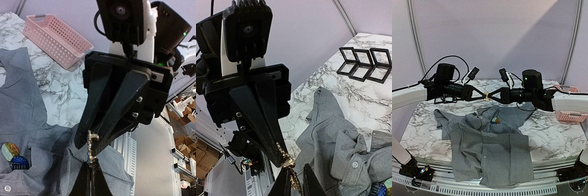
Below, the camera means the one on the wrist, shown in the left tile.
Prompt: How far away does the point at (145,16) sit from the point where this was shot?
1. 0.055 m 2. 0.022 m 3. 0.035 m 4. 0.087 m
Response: 4

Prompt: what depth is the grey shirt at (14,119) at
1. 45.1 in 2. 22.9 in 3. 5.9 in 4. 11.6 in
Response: 4

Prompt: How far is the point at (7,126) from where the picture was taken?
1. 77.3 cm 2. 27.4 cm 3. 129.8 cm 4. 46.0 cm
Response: 2

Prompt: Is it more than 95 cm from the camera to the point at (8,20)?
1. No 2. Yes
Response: 1

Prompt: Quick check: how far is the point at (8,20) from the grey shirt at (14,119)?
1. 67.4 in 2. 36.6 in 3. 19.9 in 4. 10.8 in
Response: 3

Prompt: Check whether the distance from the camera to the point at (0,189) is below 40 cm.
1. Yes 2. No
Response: 1

